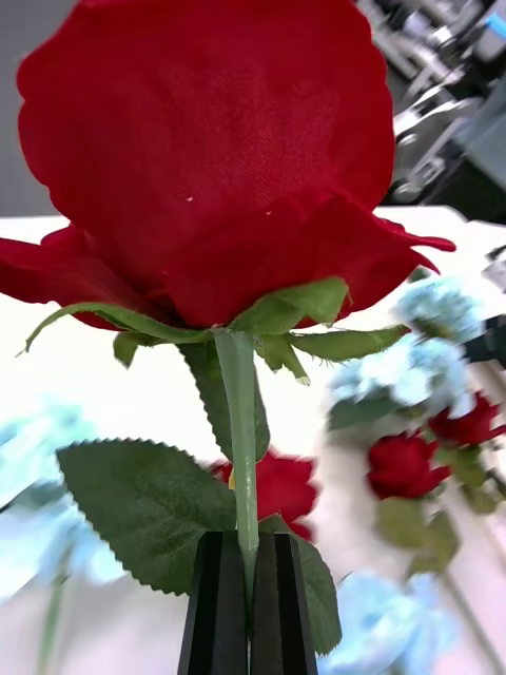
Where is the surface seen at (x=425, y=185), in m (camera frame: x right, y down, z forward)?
(0.896, -0.785, 2.108)

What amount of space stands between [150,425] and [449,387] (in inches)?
12.51

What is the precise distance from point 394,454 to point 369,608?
170 millimetres

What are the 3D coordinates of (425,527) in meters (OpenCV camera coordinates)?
(0.169, 0.184, 0.397)

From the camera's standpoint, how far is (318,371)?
1.636ft

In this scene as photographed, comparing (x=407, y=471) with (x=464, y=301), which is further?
(x=464, y=301)

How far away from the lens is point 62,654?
0.25m

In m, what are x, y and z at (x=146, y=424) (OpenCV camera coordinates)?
(-0.092, 0.076, 0.363)

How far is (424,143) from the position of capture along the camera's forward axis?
2025mm

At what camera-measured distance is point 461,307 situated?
632 millimetres

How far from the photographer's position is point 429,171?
6.173 feet

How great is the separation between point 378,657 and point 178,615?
0.14m

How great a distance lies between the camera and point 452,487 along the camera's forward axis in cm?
48.4

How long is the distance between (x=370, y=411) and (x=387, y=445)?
0.04m

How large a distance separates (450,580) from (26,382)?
0.44m

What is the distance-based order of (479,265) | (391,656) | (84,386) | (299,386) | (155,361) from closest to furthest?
(391,656) → (84,386) → (155,361) → (299,386) → (479,265)

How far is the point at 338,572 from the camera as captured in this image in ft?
1.19

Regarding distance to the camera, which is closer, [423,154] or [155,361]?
[155,361]

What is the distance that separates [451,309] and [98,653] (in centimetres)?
60.0

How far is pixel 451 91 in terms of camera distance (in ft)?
6.41

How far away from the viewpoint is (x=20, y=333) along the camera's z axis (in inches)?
14.19

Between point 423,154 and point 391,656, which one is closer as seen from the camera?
point 391,656

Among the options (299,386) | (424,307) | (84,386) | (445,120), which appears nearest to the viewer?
(84,386)
